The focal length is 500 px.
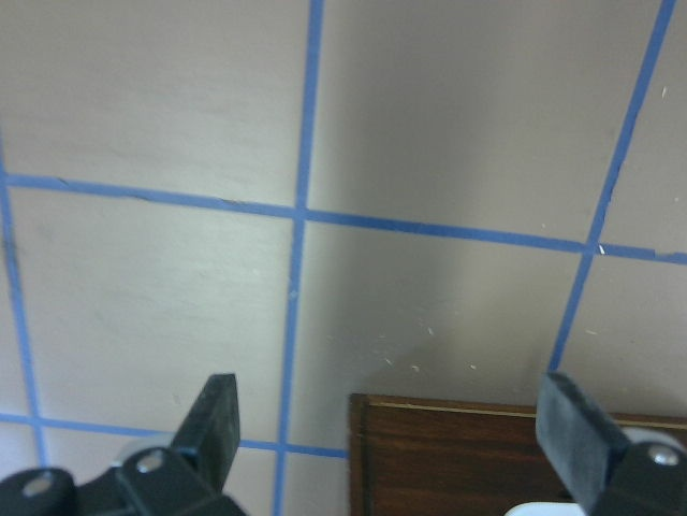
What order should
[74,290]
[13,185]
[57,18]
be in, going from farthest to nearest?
[74,290] > [13,185] > [57,18]

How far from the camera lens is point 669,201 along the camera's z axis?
0.397 m

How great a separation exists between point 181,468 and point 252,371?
1.209ft

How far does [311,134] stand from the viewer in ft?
1.246

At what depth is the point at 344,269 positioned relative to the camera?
419 mm

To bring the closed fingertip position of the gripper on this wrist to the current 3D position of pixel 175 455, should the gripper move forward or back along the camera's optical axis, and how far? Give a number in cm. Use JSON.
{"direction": "back", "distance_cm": 5.6}

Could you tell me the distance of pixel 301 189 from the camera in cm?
39.5

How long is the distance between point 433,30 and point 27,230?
0.356 meters

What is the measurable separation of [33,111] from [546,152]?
0.389 metres

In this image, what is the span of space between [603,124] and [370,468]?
0.313m

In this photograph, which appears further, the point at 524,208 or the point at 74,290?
the point at 74,290

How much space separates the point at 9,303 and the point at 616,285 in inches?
20.56

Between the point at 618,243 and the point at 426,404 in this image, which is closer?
the point at 618,243

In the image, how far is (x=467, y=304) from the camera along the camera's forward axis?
431 millimetres

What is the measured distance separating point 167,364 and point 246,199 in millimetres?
175

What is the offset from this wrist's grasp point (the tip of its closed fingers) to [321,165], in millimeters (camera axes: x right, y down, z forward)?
(-35, -110, 229)

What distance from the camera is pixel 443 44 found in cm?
35.6

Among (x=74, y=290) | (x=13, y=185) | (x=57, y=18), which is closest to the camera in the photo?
(x=57, y=18)

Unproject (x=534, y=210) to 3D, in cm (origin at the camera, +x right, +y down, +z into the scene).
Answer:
(14.5, -3.7, 40.0)

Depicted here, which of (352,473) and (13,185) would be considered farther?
(13,185)

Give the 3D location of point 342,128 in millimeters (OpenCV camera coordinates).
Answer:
(-7, -97, 378)

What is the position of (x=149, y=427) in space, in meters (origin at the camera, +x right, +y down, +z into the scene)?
(-0.194, 0.163, 0.481)

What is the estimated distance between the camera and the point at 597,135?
0.379 meters

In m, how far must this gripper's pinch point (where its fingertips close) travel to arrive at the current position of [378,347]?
0.291

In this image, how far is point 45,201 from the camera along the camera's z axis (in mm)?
401

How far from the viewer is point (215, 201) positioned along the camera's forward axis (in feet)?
1.310

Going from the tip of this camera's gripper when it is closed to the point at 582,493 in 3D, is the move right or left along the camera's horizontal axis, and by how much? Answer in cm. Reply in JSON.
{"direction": "right", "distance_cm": 4.1}
